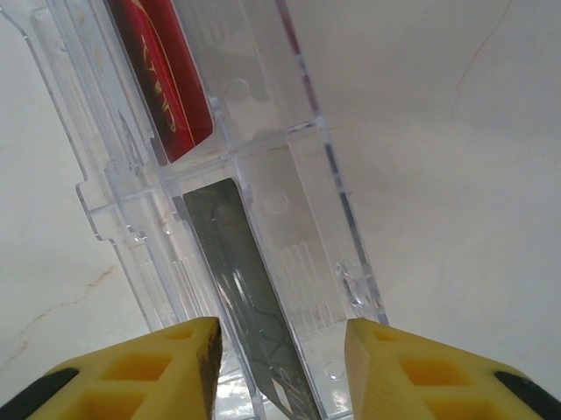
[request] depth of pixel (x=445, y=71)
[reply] About 17.2 cm.
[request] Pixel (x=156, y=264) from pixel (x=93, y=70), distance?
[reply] About 10.2 cm apart.
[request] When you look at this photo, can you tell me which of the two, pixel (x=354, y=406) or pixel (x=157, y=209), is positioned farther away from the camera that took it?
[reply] Pixel (x=157, y=209) is the more distant one.
